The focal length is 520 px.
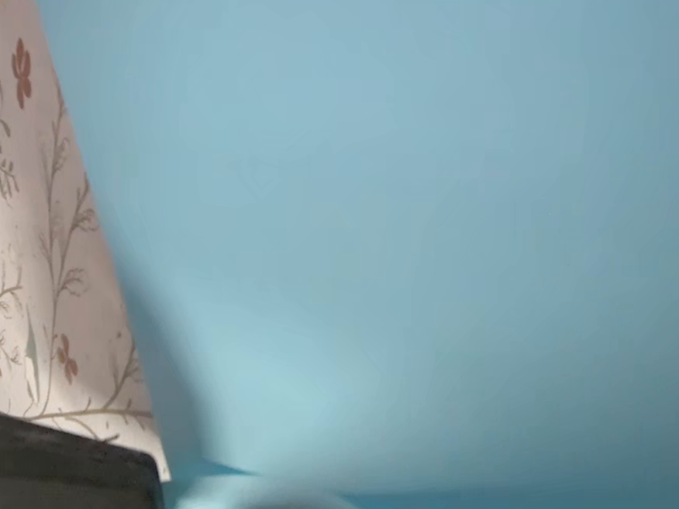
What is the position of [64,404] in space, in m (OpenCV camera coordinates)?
(-0.087, 0.044, 0.148)

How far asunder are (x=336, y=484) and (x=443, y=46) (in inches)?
2.17

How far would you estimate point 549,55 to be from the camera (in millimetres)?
52

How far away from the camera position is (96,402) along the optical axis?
0.131 meters

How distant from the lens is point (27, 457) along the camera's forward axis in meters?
0.076

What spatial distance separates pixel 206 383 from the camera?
0.093 meters

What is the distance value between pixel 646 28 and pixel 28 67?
143mm

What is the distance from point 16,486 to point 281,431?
0.044 m

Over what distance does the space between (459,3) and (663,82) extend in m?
0.018

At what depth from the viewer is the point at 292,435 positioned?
0.263 ft

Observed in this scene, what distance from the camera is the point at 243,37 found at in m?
0.069

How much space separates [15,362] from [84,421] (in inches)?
2.48

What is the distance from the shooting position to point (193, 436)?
9.9 cm

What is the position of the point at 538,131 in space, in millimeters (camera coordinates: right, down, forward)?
(17, -10, 53)

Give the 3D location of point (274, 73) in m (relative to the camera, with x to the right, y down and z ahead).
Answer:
(-0.009, -0.021, 0.067)

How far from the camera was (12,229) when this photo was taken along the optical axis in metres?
0.160

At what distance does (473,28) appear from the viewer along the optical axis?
5.4cm
